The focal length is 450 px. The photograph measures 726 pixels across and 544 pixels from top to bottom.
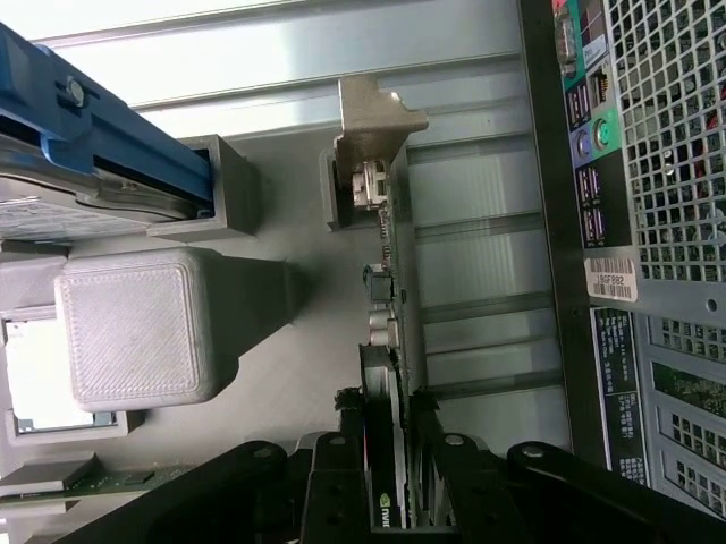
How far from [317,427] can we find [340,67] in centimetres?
18.0

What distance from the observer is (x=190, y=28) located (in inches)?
8.76

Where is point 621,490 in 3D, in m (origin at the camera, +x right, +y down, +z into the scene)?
(0.050, 0.041, 0.086)

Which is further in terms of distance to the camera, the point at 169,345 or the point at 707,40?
the point at 707,40

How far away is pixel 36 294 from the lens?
0.22 meters

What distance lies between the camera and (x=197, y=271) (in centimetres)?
8.1

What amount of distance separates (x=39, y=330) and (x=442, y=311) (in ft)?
0.63

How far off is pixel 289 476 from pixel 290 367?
0.414 ft

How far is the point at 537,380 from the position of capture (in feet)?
0.73

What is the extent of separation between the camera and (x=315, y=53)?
0.725ft

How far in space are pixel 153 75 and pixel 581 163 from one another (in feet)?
0.69

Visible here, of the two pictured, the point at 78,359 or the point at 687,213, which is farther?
the point at 687,213

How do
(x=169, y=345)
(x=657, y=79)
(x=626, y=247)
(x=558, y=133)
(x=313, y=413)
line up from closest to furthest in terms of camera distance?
(x=169, y=345) < (x=657, y=79) < (x=626, y=247) < (x=558, y=133) < (x=313, y=413)

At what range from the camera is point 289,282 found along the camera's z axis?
0.22 m

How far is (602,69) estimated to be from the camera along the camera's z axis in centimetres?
16.9

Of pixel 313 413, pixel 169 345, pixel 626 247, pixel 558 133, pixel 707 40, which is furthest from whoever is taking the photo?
pixel 313 413

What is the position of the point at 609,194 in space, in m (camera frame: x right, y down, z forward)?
(0.099, -0.033, 0.177)

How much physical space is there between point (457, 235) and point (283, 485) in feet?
0.51

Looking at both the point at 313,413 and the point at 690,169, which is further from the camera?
the point at 313,413

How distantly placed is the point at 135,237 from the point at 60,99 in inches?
5.48

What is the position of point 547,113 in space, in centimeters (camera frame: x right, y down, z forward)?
(8.4, -7.4, 20.1)

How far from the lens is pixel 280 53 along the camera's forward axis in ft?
0.73

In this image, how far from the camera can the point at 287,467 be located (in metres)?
0.10
